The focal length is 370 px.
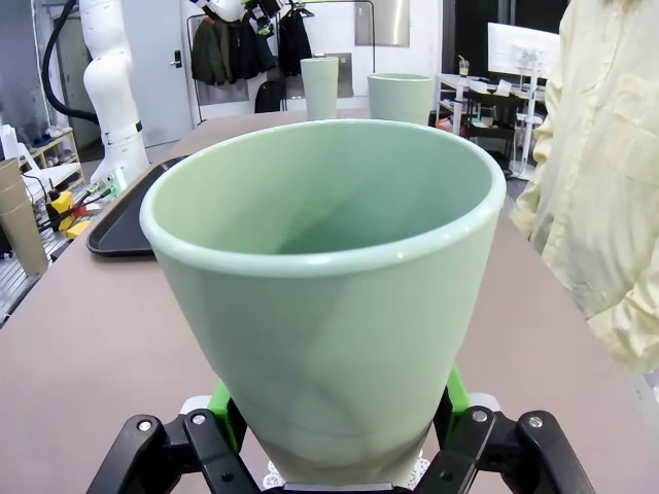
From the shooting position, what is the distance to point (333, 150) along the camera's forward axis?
0.368 feet

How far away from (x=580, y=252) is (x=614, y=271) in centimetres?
6.8

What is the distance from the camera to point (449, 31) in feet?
12.011

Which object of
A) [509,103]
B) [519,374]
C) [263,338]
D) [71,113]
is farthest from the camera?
[509,103]

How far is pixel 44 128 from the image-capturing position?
2796mm

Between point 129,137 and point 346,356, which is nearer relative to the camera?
point 346,356

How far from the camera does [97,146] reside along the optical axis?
3.938 meters

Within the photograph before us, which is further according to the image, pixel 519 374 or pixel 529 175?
pixel 529 175

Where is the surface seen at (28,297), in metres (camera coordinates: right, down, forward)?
(-0.354, 0.047, 0.332)

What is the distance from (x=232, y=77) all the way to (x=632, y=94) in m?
3.933

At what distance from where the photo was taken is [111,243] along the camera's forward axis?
0.421 m

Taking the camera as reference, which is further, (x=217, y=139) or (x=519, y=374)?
(x=217, y=139)

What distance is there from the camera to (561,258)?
0.539 metres

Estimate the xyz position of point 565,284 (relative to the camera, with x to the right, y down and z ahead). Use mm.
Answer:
(391, 45, 538)

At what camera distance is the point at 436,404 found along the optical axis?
0.095 m

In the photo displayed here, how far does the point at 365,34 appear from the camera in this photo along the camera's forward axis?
360.3 centimetres

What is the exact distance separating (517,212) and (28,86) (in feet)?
13.096

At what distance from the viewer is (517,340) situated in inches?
10.46

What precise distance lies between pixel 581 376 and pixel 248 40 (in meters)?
4.013

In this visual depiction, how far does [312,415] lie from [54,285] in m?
0.425

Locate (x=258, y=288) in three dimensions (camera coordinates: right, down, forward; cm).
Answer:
(-1.1, 0.5, 5.4)

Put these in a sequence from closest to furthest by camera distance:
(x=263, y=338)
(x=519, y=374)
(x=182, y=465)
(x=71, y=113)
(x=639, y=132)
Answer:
(x=263, y=338) → (x=182, y=465) → (x=519, y=374) → (x=639, y=132) → (x=71, y=113)

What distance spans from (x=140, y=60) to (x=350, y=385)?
15.769 ft
